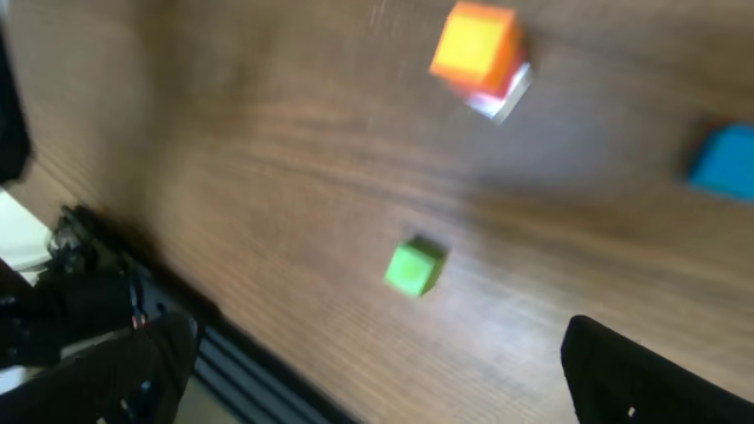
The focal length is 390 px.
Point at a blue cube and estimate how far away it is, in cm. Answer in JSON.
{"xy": [725, 164], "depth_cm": 16.7}
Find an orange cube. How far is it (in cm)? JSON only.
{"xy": [474, 44], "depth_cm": 17.3}
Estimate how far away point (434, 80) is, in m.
0.253
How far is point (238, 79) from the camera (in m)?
0.329
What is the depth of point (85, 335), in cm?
32.7
